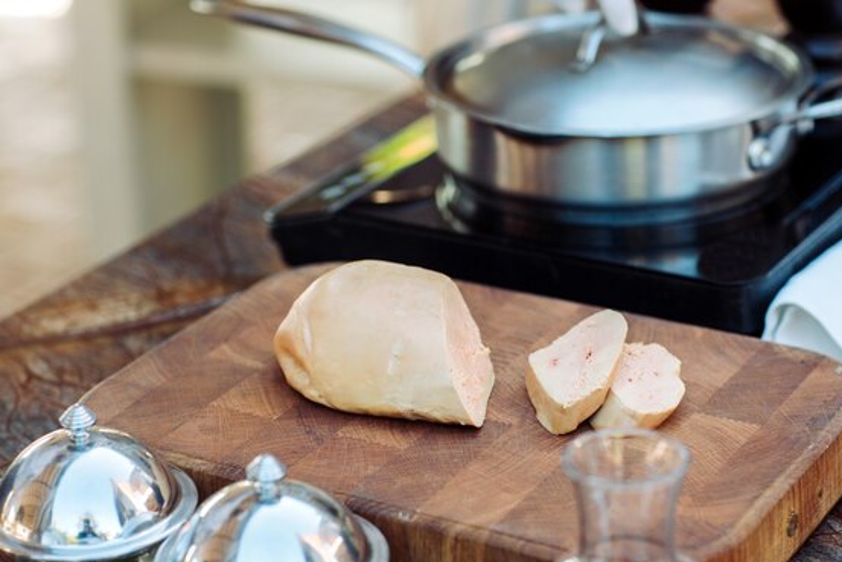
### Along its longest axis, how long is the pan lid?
0.23 m.

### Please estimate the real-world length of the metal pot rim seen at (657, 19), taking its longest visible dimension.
0.25 m.

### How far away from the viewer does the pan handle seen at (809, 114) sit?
1.41 m.

